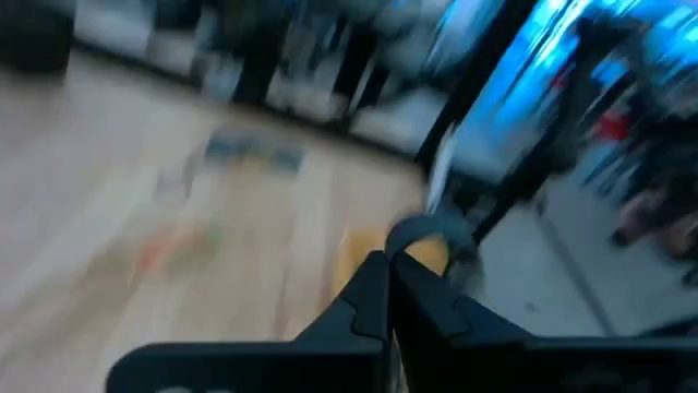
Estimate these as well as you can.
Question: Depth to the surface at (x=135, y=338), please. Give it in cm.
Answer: about 30.9 centimetres

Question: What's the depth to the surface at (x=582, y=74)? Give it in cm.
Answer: about 65.8 centimetres

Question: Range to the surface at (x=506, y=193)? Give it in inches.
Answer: about 30.2 inches

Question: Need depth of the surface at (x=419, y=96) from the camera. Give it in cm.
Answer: about 64.1 centimetres

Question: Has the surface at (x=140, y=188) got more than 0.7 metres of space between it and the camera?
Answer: no

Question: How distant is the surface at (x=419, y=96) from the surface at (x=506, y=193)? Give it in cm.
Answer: about 30.4 centimetres

